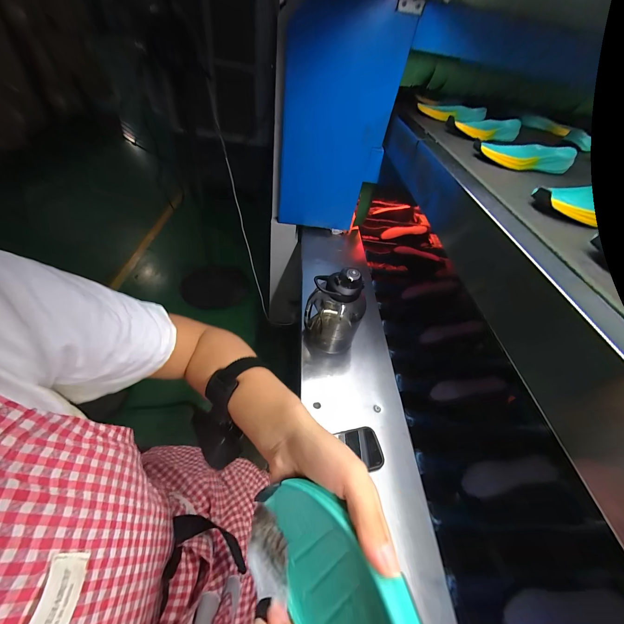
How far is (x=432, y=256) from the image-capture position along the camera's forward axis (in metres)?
1.102

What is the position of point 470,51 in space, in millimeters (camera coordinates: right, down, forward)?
(423, -697, 709)

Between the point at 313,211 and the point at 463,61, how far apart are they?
0.858m

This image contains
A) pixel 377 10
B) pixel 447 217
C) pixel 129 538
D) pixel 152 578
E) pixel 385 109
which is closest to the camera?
pixel 129 538

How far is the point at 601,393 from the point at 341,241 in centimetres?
82.8

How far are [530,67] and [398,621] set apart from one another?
50.26 inches

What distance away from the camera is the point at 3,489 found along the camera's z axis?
0.140 meters

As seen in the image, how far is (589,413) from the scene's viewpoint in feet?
1.584

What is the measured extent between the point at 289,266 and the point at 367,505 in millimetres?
1143

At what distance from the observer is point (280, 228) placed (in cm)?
108.7

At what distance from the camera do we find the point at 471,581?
1.571 ft

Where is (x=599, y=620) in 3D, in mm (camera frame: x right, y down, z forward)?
(442, 475, 407)

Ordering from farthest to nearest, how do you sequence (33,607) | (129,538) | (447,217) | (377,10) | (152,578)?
(447,217)
(377,10)
(152,578)
(129,538)
(33,607)

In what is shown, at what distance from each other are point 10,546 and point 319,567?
177mm

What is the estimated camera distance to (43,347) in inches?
6.56

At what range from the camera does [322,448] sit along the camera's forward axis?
0.616ft

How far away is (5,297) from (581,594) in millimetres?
828

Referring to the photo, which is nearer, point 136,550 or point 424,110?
point 136,550

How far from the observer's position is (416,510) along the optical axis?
0.490 metres

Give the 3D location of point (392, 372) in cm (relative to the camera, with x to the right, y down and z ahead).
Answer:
(20.9, 15.7, 68.7)

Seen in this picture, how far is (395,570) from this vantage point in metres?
0.152

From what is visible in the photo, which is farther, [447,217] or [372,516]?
[447,217]
